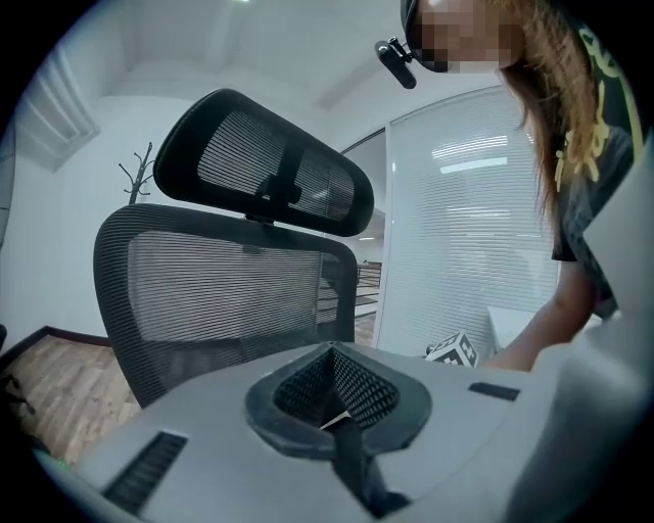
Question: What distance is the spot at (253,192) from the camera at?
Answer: The camera is 21.5cm from the spot at (253,192).

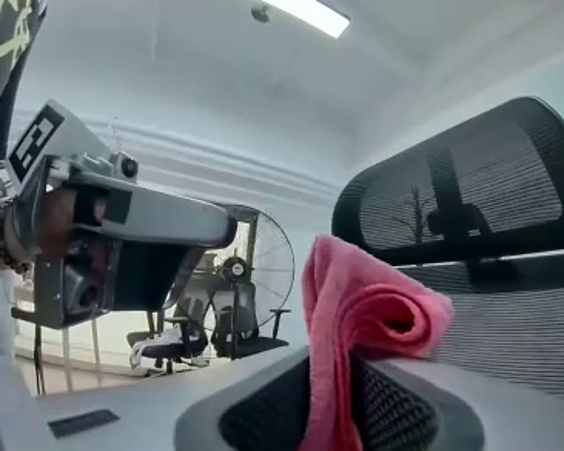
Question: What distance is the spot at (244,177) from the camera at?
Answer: The camera is 255.4cm from the spot at (244,177).

